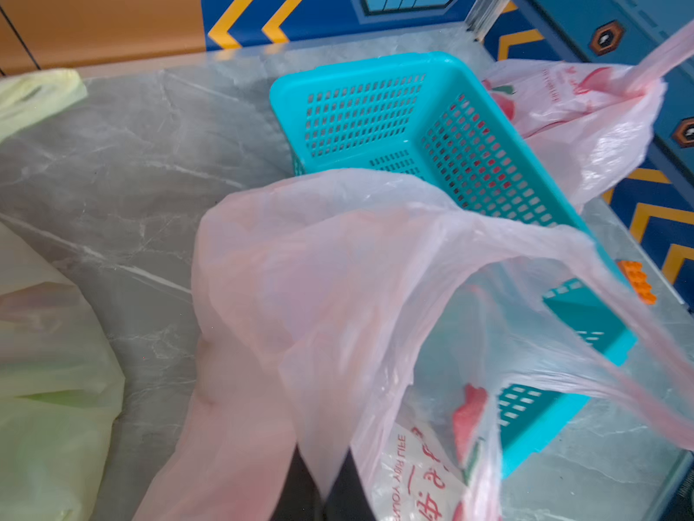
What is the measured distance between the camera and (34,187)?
0.26 meters

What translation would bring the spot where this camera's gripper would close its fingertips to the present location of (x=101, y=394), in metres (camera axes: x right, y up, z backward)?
(-0.166, -0.039, -0.098)

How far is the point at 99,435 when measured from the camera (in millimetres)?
183

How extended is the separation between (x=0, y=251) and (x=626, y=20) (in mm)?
842

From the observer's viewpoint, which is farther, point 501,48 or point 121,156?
point 501,48

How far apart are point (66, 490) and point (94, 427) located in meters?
0.03

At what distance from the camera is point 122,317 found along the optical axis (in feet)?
0.82

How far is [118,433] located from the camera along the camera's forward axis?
22.4 centimetres

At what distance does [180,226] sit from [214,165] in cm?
8.3

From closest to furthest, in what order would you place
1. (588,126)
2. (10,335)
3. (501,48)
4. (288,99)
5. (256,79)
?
(10,335)
(288,99)
(588,126)
(256,79)
(501,48)

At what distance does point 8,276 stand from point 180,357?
13.1cm

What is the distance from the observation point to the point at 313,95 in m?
0.30

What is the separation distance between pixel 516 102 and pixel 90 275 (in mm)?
490

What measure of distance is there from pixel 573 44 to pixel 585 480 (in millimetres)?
656

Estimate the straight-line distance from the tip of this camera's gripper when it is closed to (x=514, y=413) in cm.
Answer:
21.0

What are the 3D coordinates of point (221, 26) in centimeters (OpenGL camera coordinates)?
(-17.9, 31.2, -39.7)

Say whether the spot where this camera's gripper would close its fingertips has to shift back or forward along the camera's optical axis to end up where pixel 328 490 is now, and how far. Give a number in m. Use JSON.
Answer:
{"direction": "back", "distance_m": 0.032}

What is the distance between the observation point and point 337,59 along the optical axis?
0.47m

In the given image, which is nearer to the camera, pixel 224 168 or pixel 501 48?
pixel 224 168

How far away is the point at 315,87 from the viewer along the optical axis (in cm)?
29.0

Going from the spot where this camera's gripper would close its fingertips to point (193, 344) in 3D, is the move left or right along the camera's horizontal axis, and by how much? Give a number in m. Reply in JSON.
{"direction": "left", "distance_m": 0.136}

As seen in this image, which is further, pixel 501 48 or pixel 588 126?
pixel 501 48

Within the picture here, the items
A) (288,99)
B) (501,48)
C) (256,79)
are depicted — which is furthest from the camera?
(501,48)

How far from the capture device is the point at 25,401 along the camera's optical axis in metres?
0.15

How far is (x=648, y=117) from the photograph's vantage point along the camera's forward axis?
1.023 feet

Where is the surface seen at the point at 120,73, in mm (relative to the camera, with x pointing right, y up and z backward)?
(-281, 217, -336)

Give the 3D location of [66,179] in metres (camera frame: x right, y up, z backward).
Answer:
(-0.288, 0.078, -0.275)
